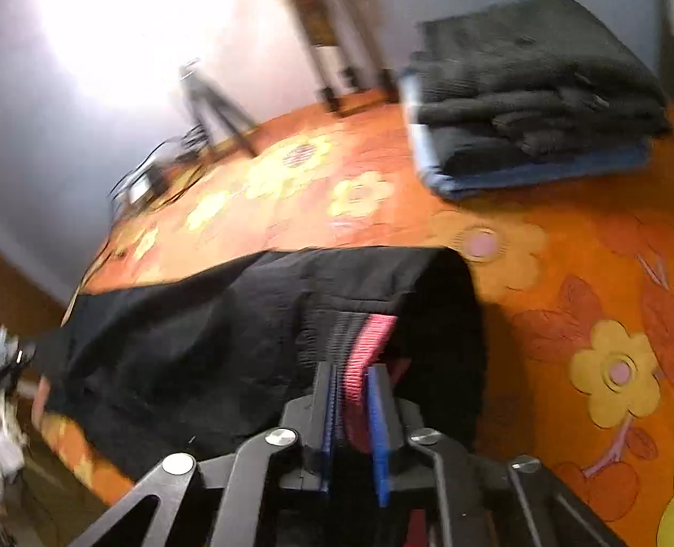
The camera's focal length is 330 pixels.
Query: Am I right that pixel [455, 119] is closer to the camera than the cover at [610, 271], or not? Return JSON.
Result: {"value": false}
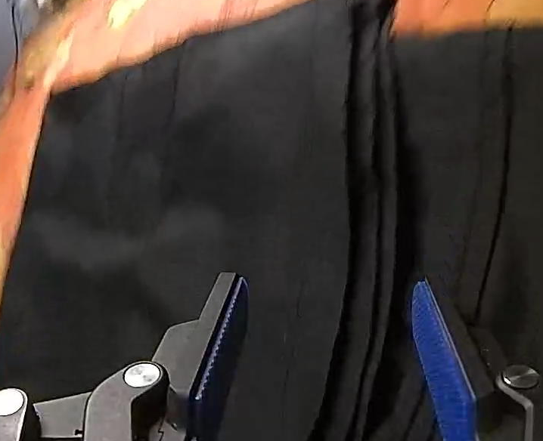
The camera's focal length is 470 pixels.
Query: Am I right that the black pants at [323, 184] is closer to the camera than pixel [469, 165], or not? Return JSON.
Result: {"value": false}
